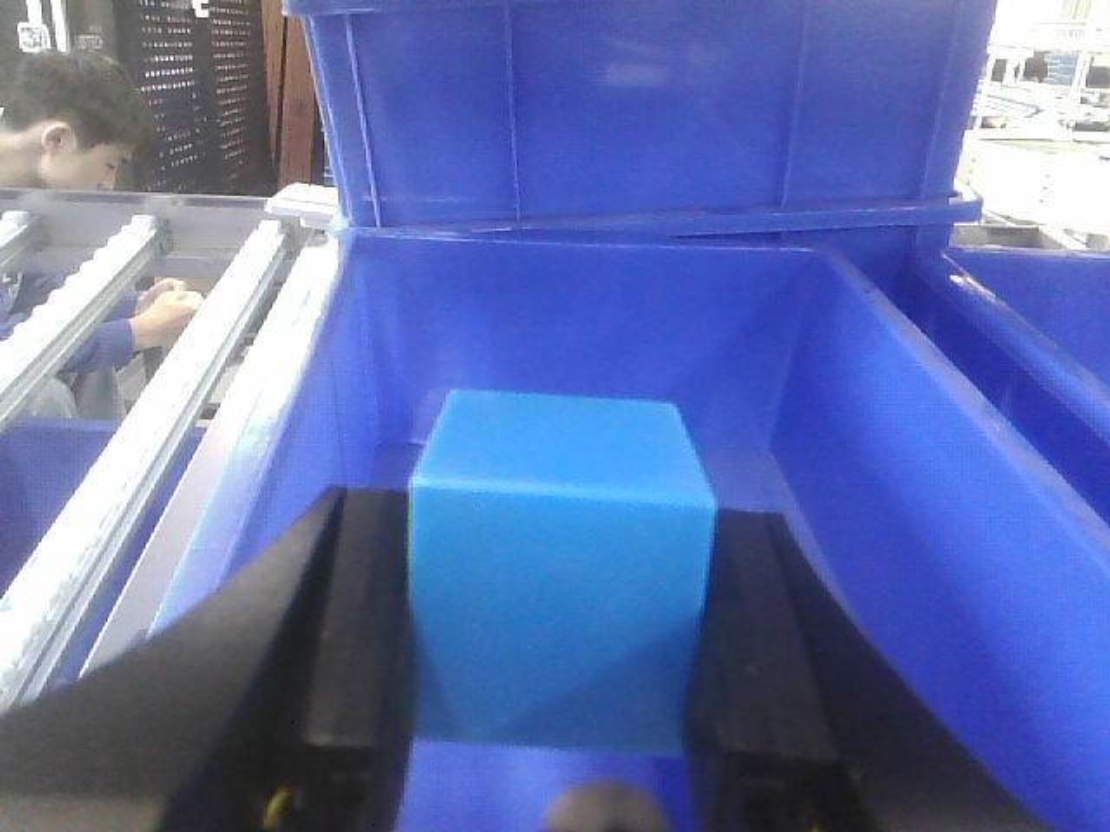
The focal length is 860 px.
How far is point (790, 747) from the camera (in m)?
0.074
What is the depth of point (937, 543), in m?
0.439
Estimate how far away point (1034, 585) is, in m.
0.362
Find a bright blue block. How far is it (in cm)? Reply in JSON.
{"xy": [561, 545], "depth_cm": 9.8}
